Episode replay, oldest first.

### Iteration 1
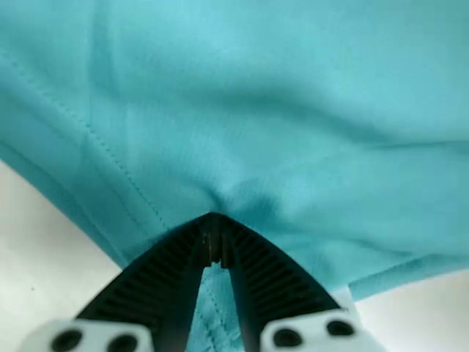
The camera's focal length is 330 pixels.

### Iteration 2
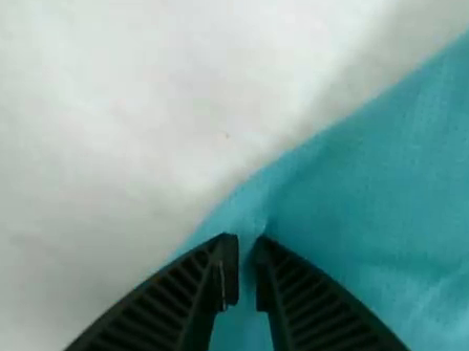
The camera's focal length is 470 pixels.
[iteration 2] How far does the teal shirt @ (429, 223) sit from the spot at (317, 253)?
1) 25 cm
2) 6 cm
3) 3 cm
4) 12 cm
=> 3

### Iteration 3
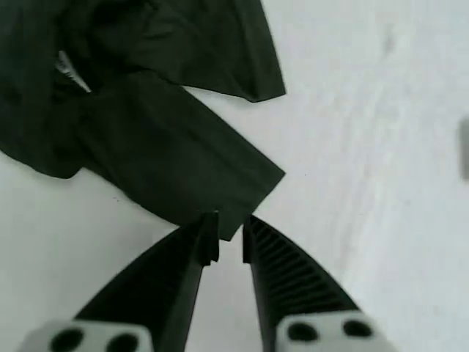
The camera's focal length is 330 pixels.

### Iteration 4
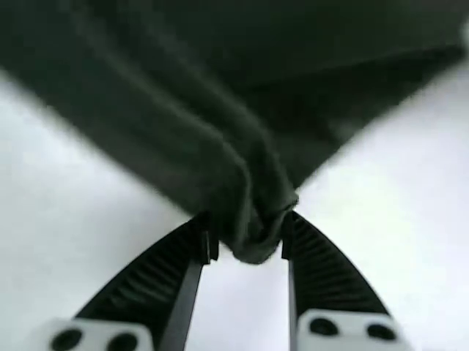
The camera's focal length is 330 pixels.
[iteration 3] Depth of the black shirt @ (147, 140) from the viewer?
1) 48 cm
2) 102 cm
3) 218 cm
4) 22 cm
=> 4

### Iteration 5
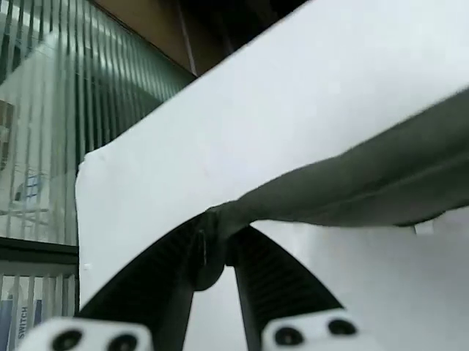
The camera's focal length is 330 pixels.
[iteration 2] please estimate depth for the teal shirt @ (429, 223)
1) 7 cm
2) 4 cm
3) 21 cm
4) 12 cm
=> 4
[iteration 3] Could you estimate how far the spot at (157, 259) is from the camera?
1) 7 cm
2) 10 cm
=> 2
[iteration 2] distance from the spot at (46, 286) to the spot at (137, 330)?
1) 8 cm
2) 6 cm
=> 2
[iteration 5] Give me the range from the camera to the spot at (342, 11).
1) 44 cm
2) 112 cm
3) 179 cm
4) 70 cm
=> 1
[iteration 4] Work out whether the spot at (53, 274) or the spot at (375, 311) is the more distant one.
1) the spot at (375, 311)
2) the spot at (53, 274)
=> 2
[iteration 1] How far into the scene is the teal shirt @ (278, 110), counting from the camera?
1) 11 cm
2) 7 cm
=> 1
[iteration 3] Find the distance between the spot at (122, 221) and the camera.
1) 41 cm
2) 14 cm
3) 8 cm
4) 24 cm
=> 4
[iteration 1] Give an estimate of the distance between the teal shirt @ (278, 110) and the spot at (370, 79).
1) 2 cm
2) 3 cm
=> 2
